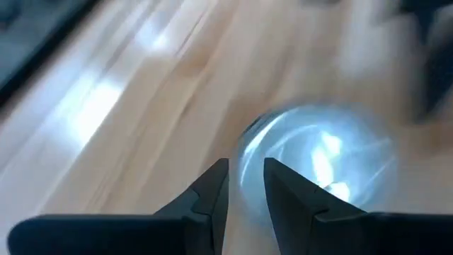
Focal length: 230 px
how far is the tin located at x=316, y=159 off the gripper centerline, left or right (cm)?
Right: 5.0 centimeters
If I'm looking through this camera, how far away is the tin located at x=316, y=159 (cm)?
15.8 centimeters
